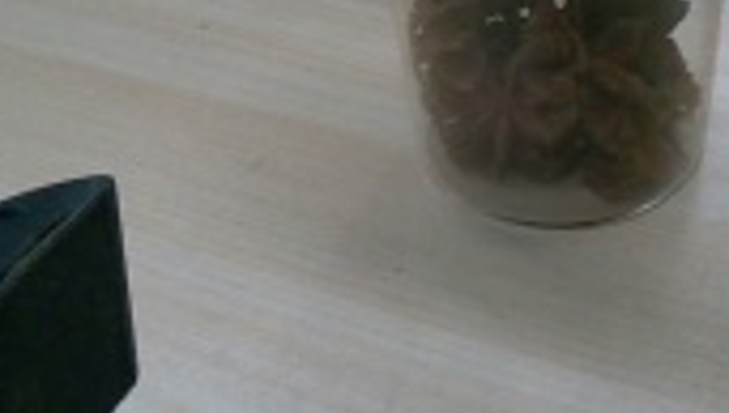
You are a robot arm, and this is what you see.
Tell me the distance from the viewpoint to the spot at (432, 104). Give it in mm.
181 millimetres from the camera.
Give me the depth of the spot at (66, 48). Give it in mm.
Roughly 258 millimetres.
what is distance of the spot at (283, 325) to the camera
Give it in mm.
Maybe 182 millimetres.
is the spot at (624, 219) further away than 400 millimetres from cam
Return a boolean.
False
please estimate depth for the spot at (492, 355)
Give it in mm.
Roughly 170 millimetres.
